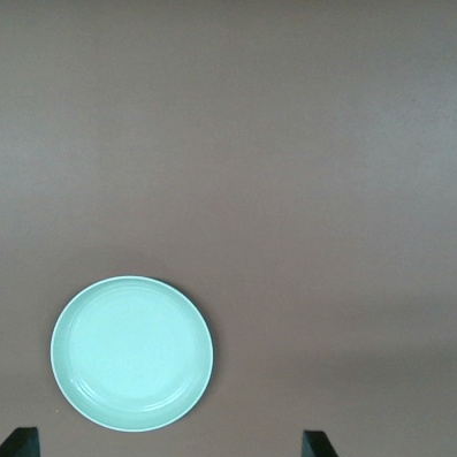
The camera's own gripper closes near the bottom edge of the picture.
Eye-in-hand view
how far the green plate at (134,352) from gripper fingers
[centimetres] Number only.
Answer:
41.1
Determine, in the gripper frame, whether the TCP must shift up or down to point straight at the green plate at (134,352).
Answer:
down
